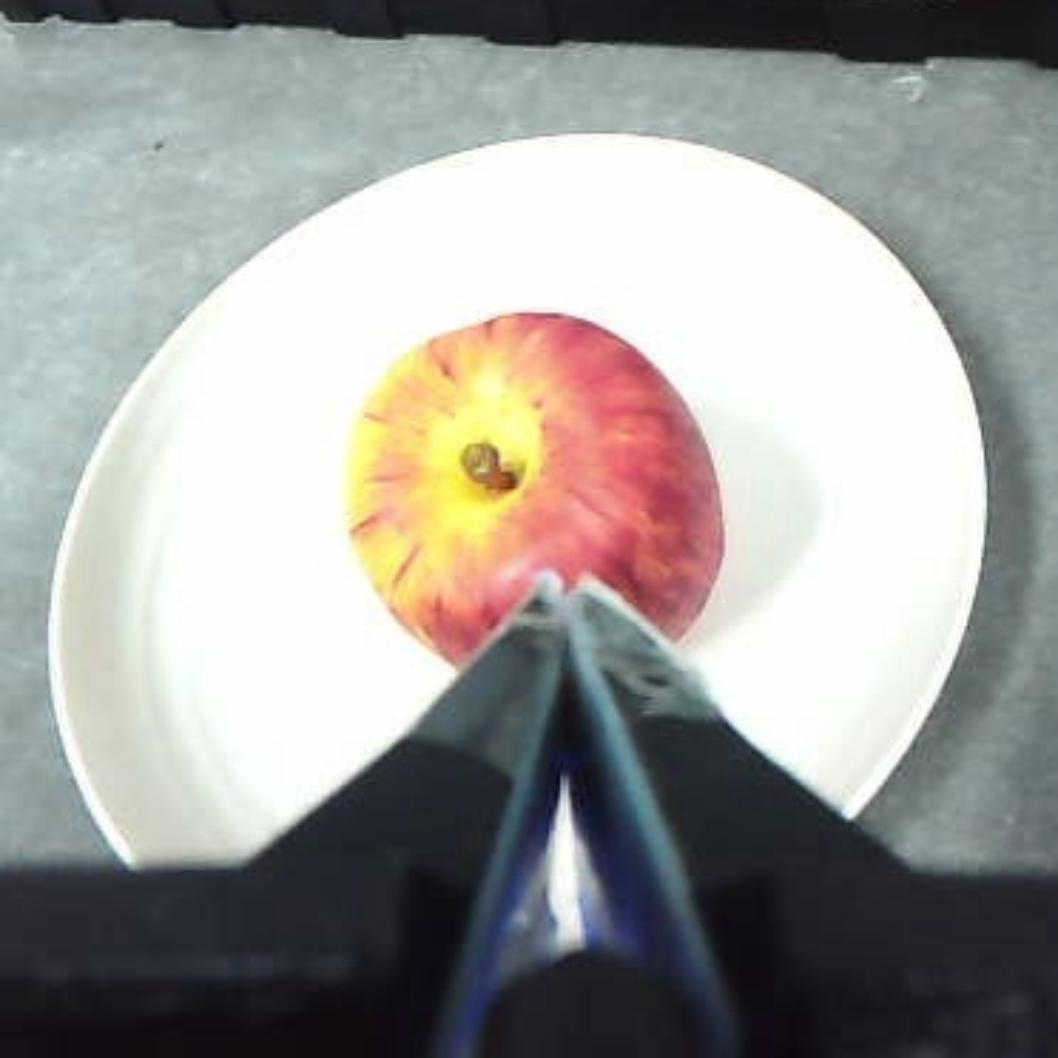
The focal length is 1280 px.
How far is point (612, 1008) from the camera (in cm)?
7.1
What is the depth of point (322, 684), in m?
0.280
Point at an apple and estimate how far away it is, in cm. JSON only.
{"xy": [533, 476], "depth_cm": 22.4}
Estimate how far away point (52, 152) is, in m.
0.421
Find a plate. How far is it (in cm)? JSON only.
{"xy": [234, 519], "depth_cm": 30.8}
